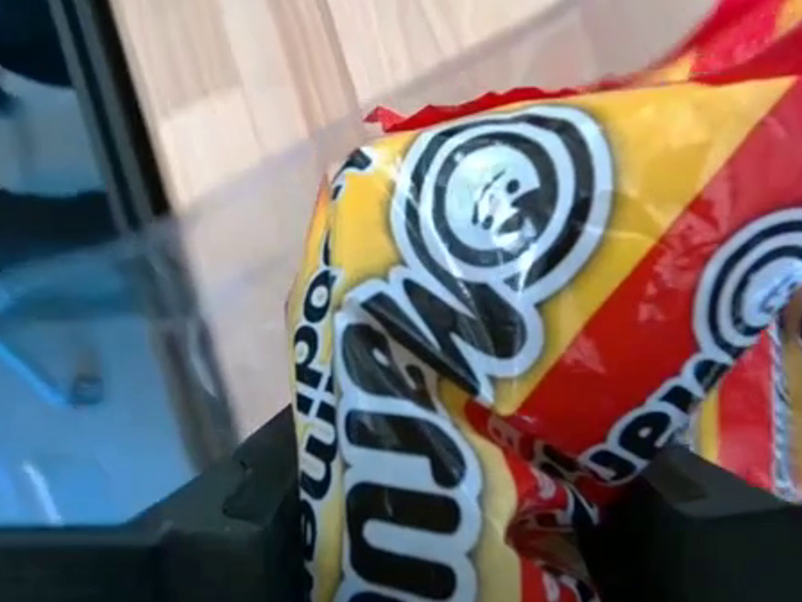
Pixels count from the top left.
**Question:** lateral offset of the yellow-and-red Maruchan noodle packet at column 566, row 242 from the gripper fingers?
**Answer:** It's 0.010m right.

